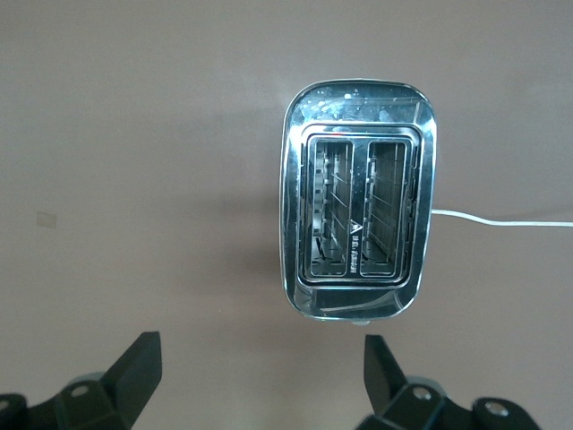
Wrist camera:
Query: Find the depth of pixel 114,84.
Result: I'd estimate 49.2 centimetres.
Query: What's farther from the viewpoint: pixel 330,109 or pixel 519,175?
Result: Looks like pixel 519,175.
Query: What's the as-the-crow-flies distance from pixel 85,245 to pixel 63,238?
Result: I'd say 3.5 centimetres.
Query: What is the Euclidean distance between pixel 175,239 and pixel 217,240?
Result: About 6.6 centimetres, straight-line.
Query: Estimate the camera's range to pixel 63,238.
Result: 53.7 centimetres.
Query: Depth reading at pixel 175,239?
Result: Somewhere near 54.1 centimetres.
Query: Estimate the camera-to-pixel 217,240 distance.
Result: 54.2 centimetres from the camera.
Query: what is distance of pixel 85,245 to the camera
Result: I'd say 54.0 centimetres.
